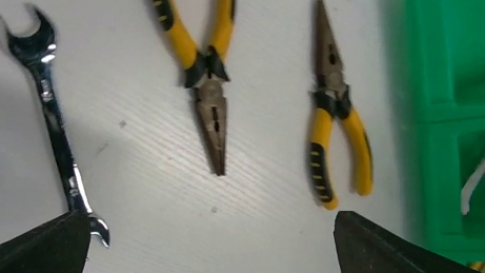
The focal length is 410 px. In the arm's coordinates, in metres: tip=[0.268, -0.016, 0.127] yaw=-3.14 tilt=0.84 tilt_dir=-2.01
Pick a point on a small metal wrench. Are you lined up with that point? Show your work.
Small metal wrench: pixel (33, 52)
Going straight down, the gripper lands at: (129, 171)
Error right in the picture ≈ -0.054 m
Error up in the picture ≈ 0.074 m
Picture right, in the arm's axes = (cos(yaw), sin(yaw)) = (cos(-3.14), sin(-3.14)) = (-1.000, -0.002)
Picture up, in the arm's axes = (-sin(yaw), cos(yaw)) = (0.002, -1.000)
Move = error right × picture right + error up × picture up = -0.054 × (-1.000, -0.002) + 0.074 × (0.002, -1.000) = (0.054, -0.074) m
New position = tip + move = (0.268, -0.016) + (0.054, -0.074) = (0.322, -0.090) m
Length of the move = √(0.054² + (-0.074)²) = 0.092 m
Lined up (within 0.02 m)? 0.092 ≥ 0.02, so no
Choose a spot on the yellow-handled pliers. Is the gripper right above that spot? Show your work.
Yellow-handled pliers: pixel (332, 95)
Going straight down, the gripper lands at: (129, 171)
Error right in the picture ≈ 0.159 m
Error up in the picture ≈ 0.051 m
Picture right, in the arm's axes = (cos(yaw), sin(yaw)) = (cos(-3.14), sin(-3.14)) = (-1.000, -0.002)
Picture up, in the arm's axes = (-sin(yaw), cos(yaw)) = (0.002, -1.000)
Move = error right × picture right + error up × picture up = 0.159 × (-1.000, -0.002) + 0.051 × (0.002, -1.000) = (-0.159, -0.051) m
New position = tip + move = (0.268, -0.016) + (-0.159, -0.051) = (0.109, -0.067) m
Length of the move = √((-0.159)² + (-0.051)²) = 0.167 m
Lined up (within 0.02 m)? 0.167 ≥ 0.02, so no
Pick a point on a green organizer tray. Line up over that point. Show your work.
Green organizer tray: pixel (482, 13)
Going straight down, the gripper lands at: (129, 171)
Error right in the picture ≈ 0.348 m
Error up in the picture ≈ 0.133 m
Picture right, in the arm's axes = (cos(yaw), sin(yaw)) = (cos(-3.14), sin(-3.14)) = (-1.000, -0.002)
Picture up, in the arm's axes = (-sin(yaw), cos(yaw)) = (0.002, -1.000)
Move = error right × picture right + error up × picture up = 0.348 × (-1.000, -0.002) + 0.133 × (0.002, -1.000) = (-0.348, -0.134) m
New position = tip + move = (0.268, -0.016) + (-0.348, -0.134) = (-0.080, -0.150) m
Length of the move = √((-0.348)² + (-0.134)²) = 0.373 m
Lined up before the move (within 0.02 m)? 0.373 ≥ 0.02, so no
